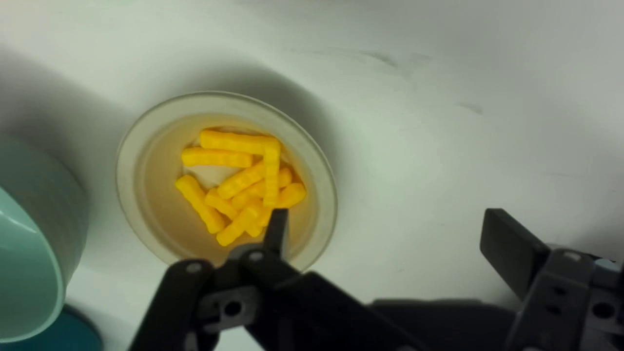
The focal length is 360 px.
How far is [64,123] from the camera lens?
0.277 m

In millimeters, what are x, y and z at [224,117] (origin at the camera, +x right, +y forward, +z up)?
(-58, 234, 38)

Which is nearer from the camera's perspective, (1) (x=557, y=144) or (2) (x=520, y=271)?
(2) (x=520, y=271)

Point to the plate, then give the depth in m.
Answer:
(159, 205), 0.286 m

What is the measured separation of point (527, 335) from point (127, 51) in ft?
0.885

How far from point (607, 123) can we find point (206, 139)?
0.269 m

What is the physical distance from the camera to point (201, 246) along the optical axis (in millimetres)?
297

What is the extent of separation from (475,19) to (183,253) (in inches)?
10.50

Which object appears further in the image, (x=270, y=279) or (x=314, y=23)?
(x=314, y=23)

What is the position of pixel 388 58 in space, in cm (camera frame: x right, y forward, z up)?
(4.8, 22.9, 7.5)

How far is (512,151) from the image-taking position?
0.248 m

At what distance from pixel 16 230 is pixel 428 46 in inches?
14.79

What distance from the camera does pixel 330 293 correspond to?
9.1cm

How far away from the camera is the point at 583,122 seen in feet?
0.766

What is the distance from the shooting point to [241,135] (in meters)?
0.256

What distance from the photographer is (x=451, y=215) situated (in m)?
0.277

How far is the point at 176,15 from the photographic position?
0.231 m

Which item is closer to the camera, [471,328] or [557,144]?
[471,328]
